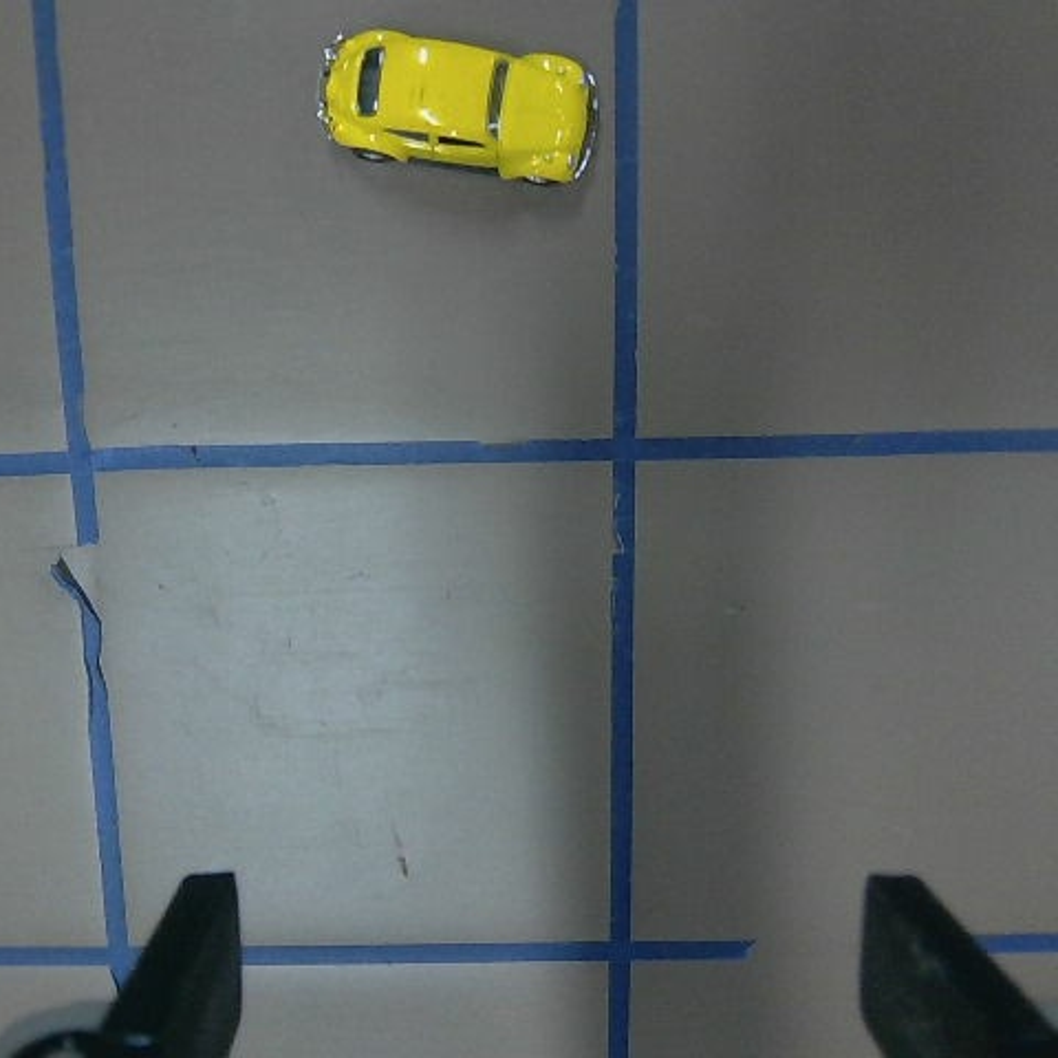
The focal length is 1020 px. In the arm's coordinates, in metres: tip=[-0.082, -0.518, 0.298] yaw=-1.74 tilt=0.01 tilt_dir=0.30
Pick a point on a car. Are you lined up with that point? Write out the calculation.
Car: at (402, 98)
Where the gripper would land: (499, 588)
Offset right in the image ~ -0.037 m
Offset up in the image ~ 0.204 m
Image right, in the arm's axes = (cos(yaw), sin(yaw)) = (cos(-1.74), sin(-1.74)) = (-0.168, -0.986)
Image up, in the arm's axes = (-sin(yaw), cos(yaw)) = (0.986, -0.168)
Move = offset right * image right + offset up * image up = -0.037 * (-0.168, -0.986) + 0.204 * (0.986, -0.168) = (0.207, 0.002) m
Target = tip + move = (-0.082, -0.518) + (0.207, 0.002) = (0.125, -0.516) m
Length of the move = sqrt(0.207**2 + 0.002**2) = 0.207 m
Lined up (within 0.02 m)? 0.207 >= 0.02, so no
